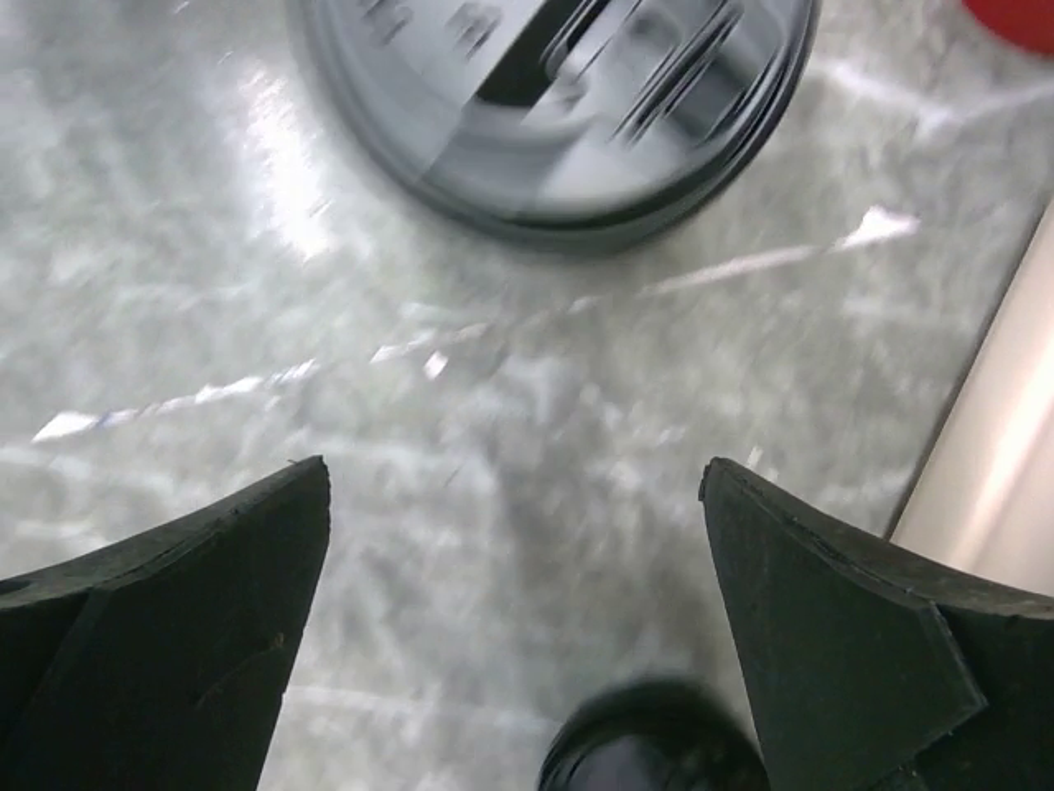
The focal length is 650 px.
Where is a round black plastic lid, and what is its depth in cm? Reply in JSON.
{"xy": [572, 124], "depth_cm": 10.6}
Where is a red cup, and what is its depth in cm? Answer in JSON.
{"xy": [1023, 32], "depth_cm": 20.5}
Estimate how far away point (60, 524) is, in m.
0.245
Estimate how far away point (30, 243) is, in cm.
22.4
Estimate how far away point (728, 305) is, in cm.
22.9
